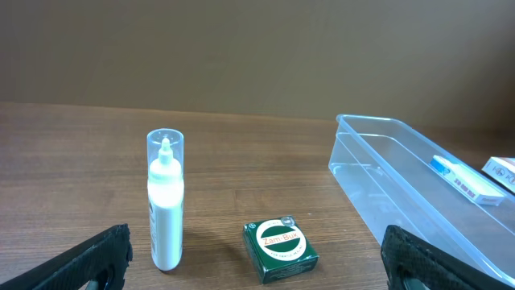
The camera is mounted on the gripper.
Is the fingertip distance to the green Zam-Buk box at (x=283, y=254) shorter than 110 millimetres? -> No.
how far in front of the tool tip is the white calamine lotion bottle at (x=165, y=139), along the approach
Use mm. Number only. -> 120
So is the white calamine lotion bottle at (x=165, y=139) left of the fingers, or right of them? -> left
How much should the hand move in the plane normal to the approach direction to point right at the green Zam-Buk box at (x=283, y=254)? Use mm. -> 27 to the right, 149 down
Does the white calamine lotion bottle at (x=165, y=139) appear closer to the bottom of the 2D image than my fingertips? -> No.
